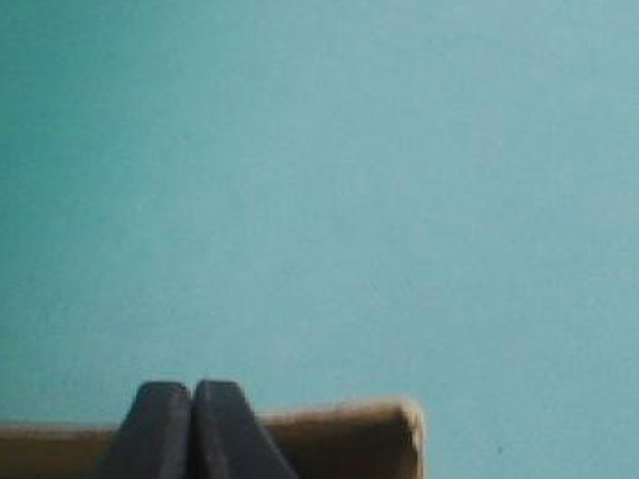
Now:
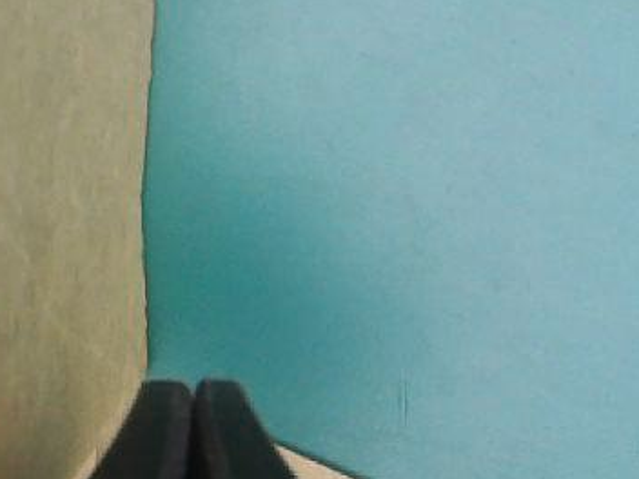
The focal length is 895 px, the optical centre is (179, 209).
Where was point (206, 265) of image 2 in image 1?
out of view
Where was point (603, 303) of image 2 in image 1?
out of view
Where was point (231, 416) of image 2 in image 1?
on the gripper
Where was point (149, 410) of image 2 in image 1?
on the gripper
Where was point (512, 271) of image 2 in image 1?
out of view
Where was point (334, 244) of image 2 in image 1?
out of view
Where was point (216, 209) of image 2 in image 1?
out of view
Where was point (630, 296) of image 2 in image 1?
out of view
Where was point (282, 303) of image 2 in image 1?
out of view
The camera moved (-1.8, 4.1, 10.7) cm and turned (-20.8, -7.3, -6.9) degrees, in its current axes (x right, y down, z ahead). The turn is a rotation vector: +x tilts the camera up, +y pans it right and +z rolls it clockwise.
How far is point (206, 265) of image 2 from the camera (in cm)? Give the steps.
Match in image 1: out of view, so can't triangulate
Depth by eye: about 22.7 cm
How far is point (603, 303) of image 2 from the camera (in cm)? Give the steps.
Match in image 1: out of view, so can't triangulate
Depth by eye: about 22.1 cm
